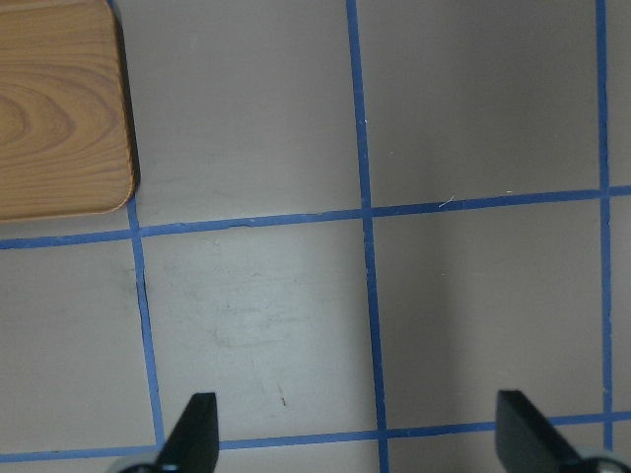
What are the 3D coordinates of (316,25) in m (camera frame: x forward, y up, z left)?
(0.451, 0.209, 0.003)

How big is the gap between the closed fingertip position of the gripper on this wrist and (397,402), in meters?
0.36

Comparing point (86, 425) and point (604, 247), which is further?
point (86, 425)

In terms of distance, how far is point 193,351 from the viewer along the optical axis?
19.19 inches

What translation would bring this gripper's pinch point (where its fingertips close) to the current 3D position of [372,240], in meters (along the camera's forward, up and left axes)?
(0.311, 0.053, -0.042)

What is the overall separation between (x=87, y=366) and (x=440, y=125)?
45.0 centimetres

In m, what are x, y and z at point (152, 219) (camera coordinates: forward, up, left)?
(0.474, 0.017, 0.174)

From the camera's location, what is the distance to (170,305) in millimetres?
483

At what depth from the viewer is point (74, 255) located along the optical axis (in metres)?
0.48

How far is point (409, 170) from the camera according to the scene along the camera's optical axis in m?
0.46

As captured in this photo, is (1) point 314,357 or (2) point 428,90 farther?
(1) point 314,357

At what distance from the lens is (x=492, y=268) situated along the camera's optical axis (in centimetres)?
47.2

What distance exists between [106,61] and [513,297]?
18.85 inches

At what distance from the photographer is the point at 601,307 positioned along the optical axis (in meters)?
0.47

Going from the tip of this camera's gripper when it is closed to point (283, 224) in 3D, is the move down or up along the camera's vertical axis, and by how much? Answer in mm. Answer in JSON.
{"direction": "up", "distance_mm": 70}

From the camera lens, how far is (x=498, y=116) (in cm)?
45.7

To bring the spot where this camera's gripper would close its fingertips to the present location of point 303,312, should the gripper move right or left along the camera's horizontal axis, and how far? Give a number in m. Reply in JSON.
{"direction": "left", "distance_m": 0.029}

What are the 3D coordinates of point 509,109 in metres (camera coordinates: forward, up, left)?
(0.456, 0.126, -0.189)

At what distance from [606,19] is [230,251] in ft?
1.45

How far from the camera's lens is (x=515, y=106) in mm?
455

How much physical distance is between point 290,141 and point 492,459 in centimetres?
40.3

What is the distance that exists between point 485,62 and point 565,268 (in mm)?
225

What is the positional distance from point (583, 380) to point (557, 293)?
0.329 ft

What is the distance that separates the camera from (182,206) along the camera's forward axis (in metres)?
0.47
